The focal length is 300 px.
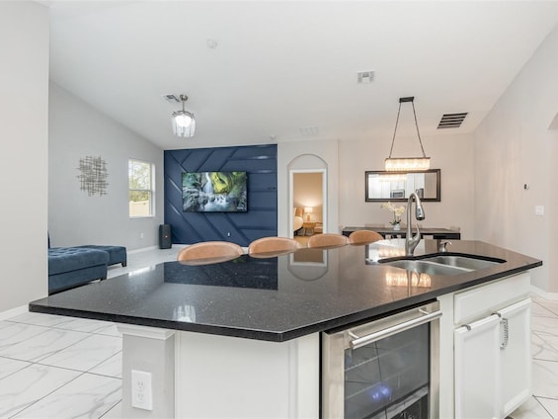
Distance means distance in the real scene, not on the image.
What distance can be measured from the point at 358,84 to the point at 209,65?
2.25 metres

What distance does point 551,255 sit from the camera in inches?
131

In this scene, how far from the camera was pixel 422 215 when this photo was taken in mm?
1745

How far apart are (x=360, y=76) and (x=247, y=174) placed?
12.5ft

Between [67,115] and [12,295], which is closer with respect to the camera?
[12,295]

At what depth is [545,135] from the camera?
11.1 feet

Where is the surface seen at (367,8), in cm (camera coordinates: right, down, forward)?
(98, -220, 325)

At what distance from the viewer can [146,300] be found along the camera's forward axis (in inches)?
36.7

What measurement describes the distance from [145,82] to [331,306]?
5255 mm

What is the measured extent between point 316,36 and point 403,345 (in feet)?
12.3

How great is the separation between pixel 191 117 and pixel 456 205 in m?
5.51

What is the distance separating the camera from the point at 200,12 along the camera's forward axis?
349cm

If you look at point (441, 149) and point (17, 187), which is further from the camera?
point (441, 149)

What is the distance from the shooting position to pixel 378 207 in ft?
21.5

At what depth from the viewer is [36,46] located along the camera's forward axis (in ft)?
10.6

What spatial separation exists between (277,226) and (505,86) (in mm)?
5069

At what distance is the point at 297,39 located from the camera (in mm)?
3788

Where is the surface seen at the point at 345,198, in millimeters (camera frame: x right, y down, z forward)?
(1520, -258, 6776)

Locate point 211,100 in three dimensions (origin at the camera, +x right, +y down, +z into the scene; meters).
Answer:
(-1.18, -1.95, 5.43)

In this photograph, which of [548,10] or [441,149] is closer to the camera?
[548,10]

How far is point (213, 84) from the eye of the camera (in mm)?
4922
